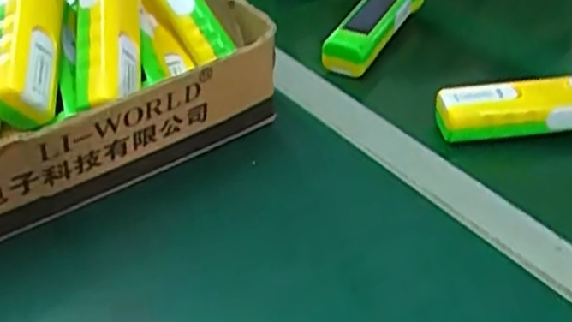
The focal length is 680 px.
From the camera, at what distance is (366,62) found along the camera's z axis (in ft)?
2.200

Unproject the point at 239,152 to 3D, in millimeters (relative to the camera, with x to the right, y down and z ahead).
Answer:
(-39, -7, 567)

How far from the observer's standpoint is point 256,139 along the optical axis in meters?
0.580

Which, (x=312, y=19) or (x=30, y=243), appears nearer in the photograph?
(x=30, y=243)

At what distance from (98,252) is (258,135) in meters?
0.170

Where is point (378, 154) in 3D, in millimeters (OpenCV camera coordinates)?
(72, -5, 531)

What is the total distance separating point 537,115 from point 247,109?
0.241m

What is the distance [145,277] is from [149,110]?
0.119 meters

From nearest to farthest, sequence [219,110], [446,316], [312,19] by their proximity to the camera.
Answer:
[446,316] → [219,110] → [312,19]

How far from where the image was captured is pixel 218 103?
0.527 metres

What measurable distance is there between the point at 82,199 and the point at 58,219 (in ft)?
0.072

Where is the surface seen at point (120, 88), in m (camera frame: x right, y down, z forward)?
(-0.119, -0.052, 0.490)

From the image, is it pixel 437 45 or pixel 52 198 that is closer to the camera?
pixel 52 198

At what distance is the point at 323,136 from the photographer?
562mm

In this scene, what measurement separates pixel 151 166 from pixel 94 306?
0.120 meters

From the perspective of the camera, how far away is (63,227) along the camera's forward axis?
48.2 centimetres

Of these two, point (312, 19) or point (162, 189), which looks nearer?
point (162, 189)

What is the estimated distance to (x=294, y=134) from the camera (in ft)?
1.878

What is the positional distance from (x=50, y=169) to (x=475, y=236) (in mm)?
292

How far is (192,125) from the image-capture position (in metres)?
0.521

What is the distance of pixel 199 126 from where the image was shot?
527mm

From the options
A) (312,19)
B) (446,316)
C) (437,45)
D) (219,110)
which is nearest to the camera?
(446,316)

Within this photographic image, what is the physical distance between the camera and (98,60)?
1.464 ft
